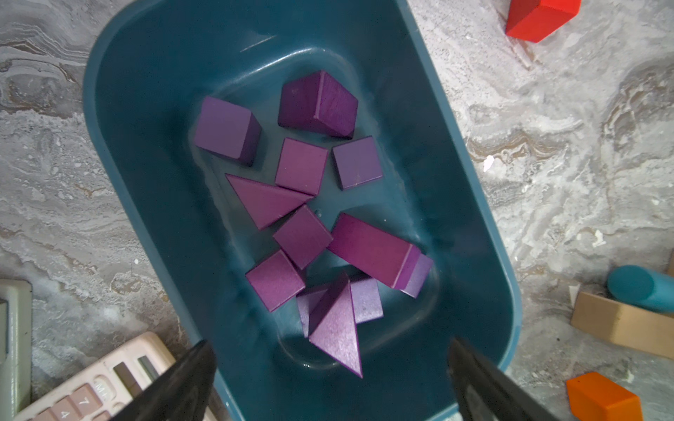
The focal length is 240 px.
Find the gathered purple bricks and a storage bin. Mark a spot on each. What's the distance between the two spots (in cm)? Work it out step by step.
Gathered purple bricks: at (301, 166), depth ≈ 14.9 cm
Storage bin: at (146, 109), depth ≈ 13.6 cm
Gap in the image plane ≈ 9.2 cm
Depth gap = 14.9 - 13.6 = 1.3 cm
Total distance = √(gap in the image plane² + depth gap²) = √(9.2² + 1.3²) = 9.3 cm
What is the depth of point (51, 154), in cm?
16.7
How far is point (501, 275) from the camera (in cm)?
12.7
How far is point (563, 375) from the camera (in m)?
0.202
